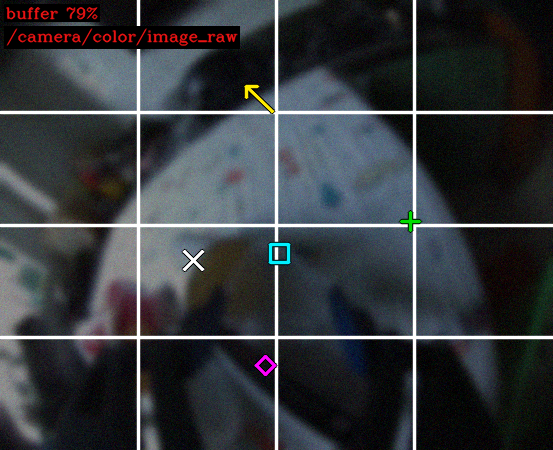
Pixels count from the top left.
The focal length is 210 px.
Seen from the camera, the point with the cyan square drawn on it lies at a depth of 13 cm.
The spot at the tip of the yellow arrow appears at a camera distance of 49 cm.
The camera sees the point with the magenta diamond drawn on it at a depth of 10 cm.
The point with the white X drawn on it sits 13 cm from the camera.
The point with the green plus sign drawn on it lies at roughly 13 cm from the camera.
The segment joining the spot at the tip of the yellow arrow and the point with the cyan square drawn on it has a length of 57 cm.
